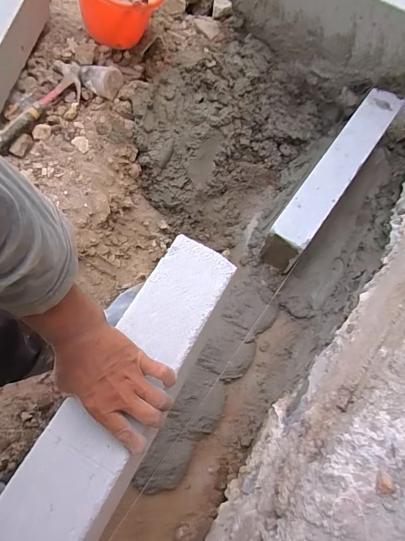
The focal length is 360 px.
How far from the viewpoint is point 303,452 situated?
24.26 inches

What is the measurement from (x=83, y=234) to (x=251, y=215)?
0.510 metres

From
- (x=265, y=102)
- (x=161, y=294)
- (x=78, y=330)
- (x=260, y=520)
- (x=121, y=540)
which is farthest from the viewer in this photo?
(x=265, y=102)

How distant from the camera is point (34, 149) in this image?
0.872m

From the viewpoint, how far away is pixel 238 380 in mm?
968

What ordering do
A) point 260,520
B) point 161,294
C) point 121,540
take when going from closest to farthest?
point 161,294
point 260,520
point 121,540

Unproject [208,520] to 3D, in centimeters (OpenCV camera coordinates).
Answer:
(1.3, 57.3, 83.5)

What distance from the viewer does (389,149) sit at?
1145 millimetres

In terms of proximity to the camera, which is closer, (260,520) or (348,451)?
(348,451)

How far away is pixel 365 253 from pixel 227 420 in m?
0.589

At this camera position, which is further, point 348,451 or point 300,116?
point 300,116

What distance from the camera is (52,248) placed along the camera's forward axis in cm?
30.6

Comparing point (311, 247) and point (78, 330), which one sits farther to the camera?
point (311, 247)

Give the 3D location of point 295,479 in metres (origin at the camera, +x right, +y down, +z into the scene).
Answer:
(0.149, 0.335, 0.582)

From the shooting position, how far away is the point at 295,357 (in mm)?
954

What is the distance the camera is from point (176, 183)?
3.289 feet

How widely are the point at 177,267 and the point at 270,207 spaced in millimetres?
680

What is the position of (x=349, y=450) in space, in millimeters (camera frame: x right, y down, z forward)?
(211, 258, 522)

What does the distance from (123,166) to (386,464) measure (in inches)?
32.21

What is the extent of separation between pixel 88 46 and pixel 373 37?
0.729 m

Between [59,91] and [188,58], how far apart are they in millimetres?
368

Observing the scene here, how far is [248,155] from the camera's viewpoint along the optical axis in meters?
1.100

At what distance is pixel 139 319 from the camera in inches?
18.24
